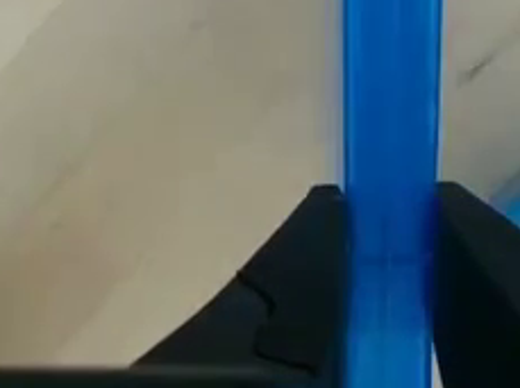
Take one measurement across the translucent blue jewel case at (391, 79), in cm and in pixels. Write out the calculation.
True size ≈ 1.5 cm
Endpoints: (344, 79), (439, 79)
Apparent size = 439 − 344 = 95 px
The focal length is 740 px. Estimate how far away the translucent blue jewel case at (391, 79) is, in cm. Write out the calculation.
Depth = focal length × true size / apparent size = 740 × 1.5 / 95 = 11.7 cm
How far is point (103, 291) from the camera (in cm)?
31.1
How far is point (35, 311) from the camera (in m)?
0.310
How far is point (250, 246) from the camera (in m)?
0.313
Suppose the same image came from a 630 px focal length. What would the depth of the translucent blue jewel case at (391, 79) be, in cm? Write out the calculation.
Depth = focal length × true size / apparent size = 630 × 1.5 / 95 = 9.9 cm
